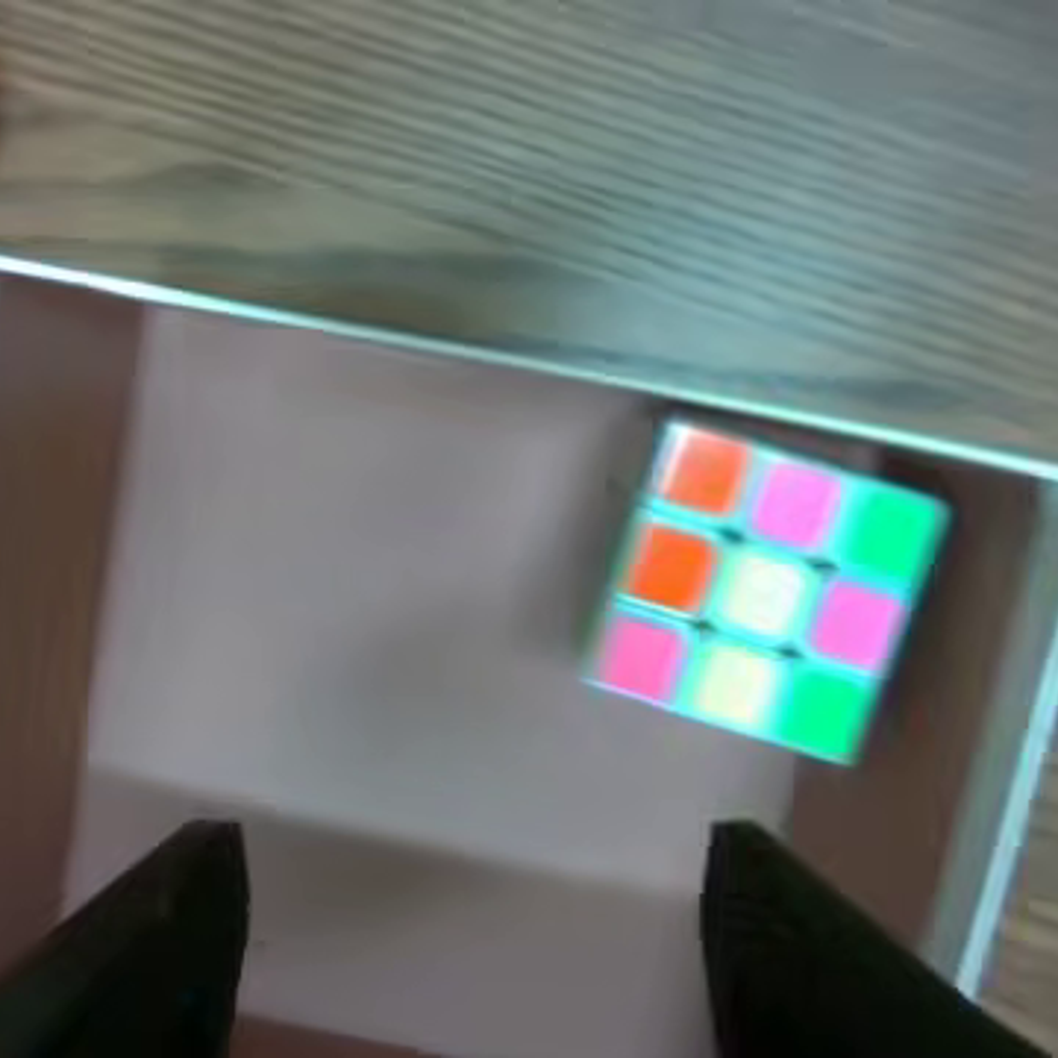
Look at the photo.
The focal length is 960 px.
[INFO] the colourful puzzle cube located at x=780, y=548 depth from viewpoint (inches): 7.3
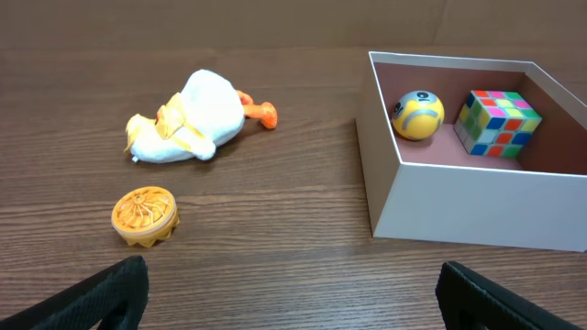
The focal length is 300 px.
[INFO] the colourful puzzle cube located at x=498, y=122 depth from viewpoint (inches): 12.7
